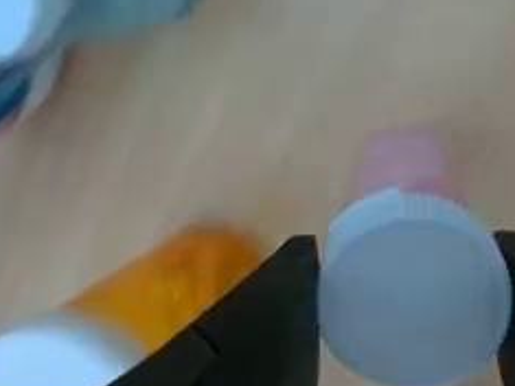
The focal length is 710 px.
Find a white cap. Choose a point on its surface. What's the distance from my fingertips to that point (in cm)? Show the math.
Where the fingertips would meet: pixel (401, 269), depth: about 11.0 cm
White cap: pixel (413, 277), depth: about 9.4 cm
Forward = object depth - fingertip depth = 9.4 - 11.0 = -1.6 cm
Right of the fingertips: about 0.0 cm
Down from the fingertips: about -0.2 cm
Total distance = sqrt(forward^2 + right^2 + down^2) = sqrt((-1.6)^2 + 0.0^2 + (-0.2)^2) = 1.6 cm
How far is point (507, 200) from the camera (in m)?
0.17
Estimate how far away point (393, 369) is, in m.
0.10
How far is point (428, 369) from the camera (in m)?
0.10
